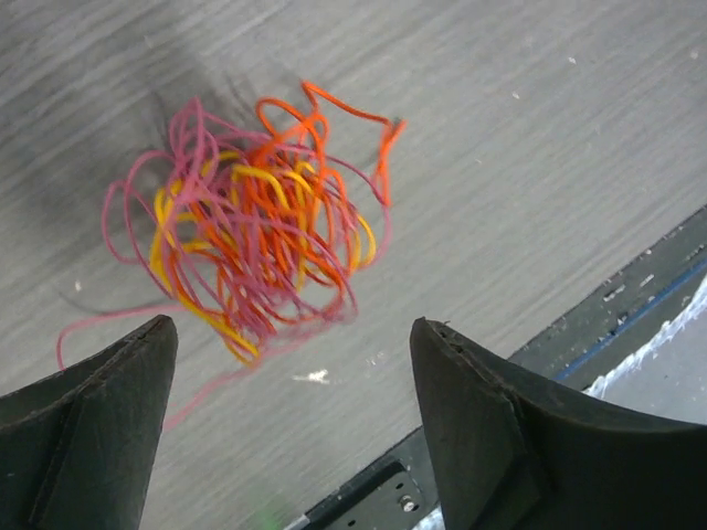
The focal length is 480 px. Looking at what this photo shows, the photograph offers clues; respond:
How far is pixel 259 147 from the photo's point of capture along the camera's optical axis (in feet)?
0.565

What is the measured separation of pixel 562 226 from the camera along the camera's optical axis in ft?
0.962

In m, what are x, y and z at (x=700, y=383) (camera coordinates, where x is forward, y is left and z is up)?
(0.546, -0.372, -0.128)

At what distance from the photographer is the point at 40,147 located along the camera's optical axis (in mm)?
139

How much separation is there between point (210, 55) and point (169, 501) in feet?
0.710

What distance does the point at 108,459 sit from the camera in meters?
0.089

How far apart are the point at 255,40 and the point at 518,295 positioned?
0.220 m

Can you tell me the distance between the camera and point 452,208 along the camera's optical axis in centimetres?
24.1

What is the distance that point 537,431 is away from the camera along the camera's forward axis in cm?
7.4

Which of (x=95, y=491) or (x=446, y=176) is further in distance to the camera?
(x=446, y=176)

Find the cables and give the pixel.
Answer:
(255, 237)

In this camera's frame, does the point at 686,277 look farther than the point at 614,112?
Yes

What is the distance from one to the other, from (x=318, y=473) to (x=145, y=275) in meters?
0.178

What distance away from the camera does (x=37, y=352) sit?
16.8 centimetres

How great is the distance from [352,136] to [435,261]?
0.088 metres

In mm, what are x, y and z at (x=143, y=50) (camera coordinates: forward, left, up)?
(142, 65, 67)

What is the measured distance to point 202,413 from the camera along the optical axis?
0.729 ft

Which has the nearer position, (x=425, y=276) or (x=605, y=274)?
(x=425, y=276)
